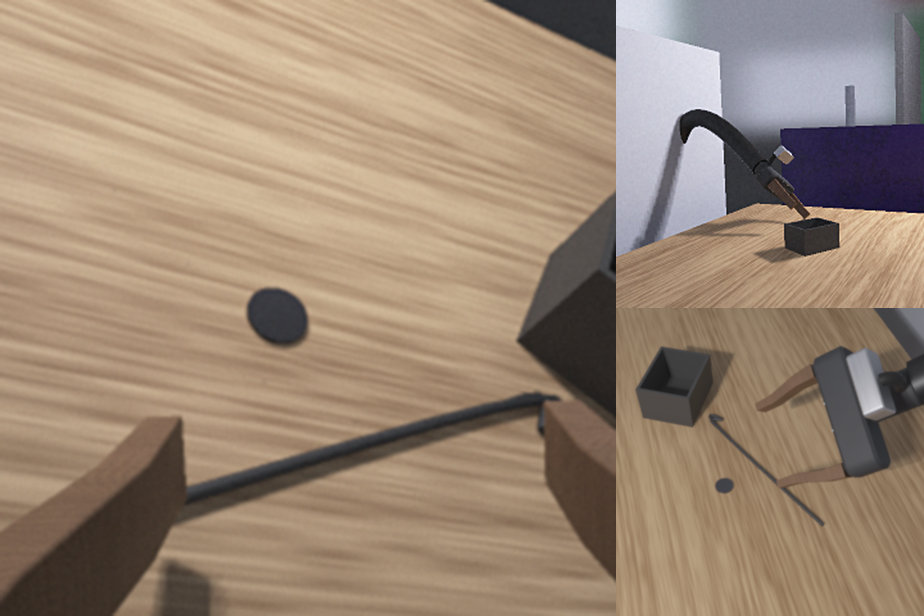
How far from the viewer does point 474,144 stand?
0.370 m

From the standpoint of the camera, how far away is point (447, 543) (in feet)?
0.702

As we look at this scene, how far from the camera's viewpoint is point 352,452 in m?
0.215

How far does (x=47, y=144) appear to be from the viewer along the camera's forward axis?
0.796ft

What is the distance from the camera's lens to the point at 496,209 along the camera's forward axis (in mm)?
337

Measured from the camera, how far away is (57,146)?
24.4 centimetres

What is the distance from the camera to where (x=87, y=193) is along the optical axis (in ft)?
0.777

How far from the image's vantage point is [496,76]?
443 mm

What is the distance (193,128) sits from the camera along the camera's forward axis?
28.0 cm
